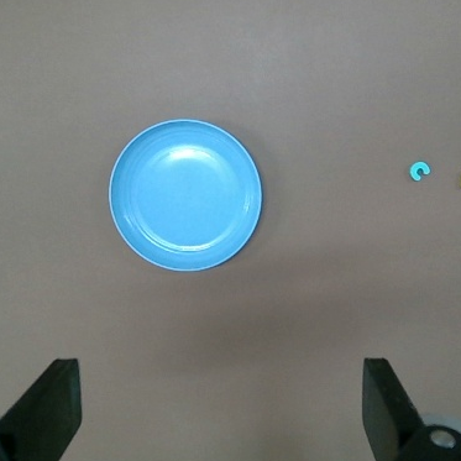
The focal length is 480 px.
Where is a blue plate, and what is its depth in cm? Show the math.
Pixel: (184, 193)
Opposite edges: (109, 195), (262, 195)
Apparent size = 262 - 109 = 153 px
Physical size ~ 20.1 cm
Distance = focal length * physical size / apparent size = 480 * 20.1 / 153 = 63.1 cm
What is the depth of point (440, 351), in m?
0.657
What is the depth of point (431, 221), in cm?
63.9
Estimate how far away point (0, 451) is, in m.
0.102
